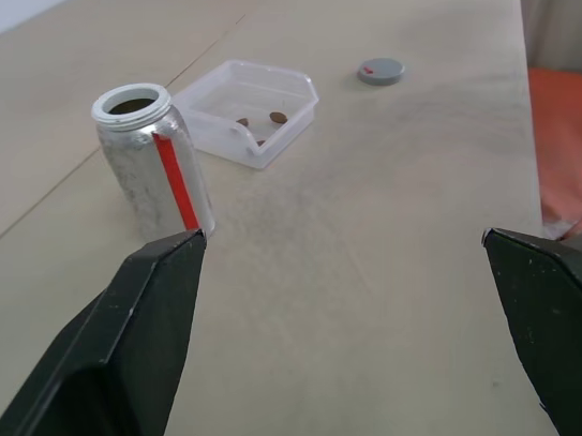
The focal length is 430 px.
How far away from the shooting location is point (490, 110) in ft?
1.393

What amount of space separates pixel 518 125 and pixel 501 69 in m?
0.120

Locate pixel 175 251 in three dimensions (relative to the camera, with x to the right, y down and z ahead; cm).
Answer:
(-2.2, 0.6, 8.3)

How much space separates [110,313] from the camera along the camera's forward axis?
0.064 meters

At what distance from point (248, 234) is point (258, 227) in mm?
10

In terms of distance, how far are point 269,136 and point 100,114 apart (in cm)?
17.5

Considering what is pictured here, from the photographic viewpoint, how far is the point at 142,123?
0.860 ft

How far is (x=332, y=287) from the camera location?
0.288 meters

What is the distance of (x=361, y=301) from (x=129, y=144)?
18.1 cm

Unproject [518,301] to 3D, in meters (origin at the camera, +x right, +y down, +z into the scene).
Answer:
(0.048, 0.018, 0.086)

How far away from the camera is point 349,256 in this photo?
0.307 metres

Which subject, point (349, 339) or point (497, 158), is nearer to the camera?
point (349, 339)

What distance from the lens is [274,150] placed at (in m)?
0.399

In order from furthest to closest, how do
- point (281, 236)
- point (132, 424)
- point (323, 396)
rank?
point (281, 236)
point (323, 396)
point (132, 424)

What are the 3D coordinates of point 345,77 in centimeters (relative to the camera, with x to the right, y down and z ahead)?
(6.7, -16.9, 49.8)

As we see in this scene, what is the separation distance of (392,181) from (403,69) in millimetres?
201

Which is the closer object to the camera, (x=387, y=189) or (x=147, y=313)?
(x=147, y=313)

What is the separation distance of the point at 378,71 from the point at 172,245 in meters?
0.464

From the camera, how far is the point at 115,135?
0.263 meters

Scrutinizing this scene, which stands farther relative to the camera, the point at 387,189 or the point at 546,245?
the point at 387,189

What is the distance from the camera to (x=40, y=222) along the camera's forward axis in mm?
360

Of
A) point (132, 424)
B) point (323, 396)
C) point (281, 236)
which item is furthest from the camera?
point (281, 236)

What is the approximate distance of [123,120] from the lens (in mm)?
260
